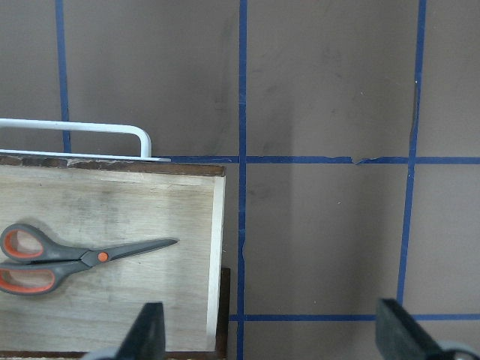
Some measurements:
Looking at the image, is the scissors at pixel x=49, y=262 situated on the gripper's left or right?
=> It's left for the scissors at pixel x=49, y=262.
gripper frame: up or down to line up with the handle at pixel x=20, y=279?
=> It's down.
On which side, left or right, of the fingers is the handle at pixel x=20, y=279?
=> Looks like left.
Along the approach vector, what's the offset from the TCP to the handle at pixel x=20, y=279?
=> Close to 20 cm.
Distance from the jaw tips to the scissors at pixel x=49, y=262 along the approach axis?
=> 20 cm ahead.
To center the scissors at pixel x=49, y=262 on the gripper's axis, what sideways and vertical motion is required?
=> Shift 22 cm left and 5 cm down.
